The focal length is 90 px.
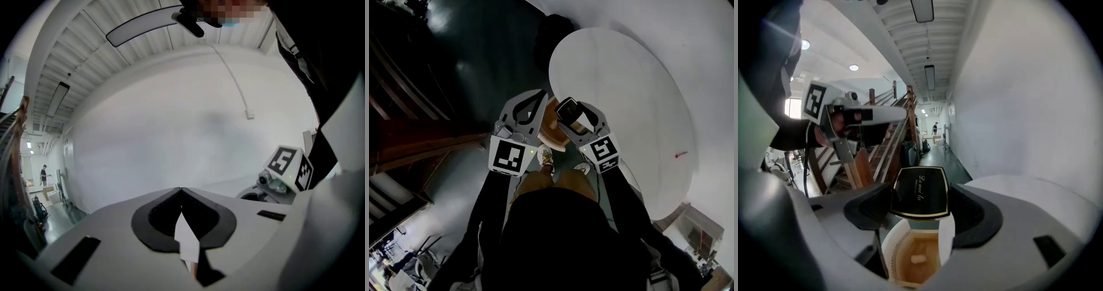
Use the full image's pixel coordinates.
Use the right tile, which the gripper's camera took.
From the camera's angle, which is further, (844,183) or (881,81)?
(881,81)

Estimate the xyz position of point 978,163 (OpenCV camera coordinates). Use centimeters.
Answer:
(82.8, 29.1, 109.7)

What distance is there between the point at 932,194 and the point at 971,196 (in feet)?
0.151

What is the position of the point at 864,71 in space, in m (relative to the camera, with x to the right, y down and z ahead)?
(-1.811, -2.250, 1.934)

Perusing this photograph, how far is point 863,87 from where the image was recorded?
211.8 cm

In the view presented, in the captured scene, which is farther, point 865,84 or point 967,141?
point 865,84

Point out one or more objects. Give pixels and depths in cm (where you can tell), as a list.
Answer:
- black box (920, 191): 10.0 cm
- open wooden drawer (904, 267)

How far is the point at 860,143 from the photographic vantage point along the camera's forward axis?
17.0 cm

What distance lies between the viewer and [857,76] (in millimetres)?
1815

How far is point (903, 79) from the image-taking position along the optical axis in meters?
1.893

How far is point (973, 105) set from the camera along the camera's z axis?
110.1 cm

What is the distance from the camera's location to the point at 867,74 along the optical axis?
2139mm

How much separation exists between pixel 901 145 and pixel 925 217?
185.4 cm

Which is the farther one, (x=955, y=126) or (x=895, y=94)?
(x=895, y=94)

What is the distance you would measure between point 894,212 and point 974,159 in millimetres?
1476

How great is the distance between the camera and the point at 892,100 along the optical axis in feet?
12.533

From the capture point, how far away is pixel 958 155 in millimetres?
2193

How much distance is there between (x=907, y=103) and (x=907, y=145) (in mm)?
1200
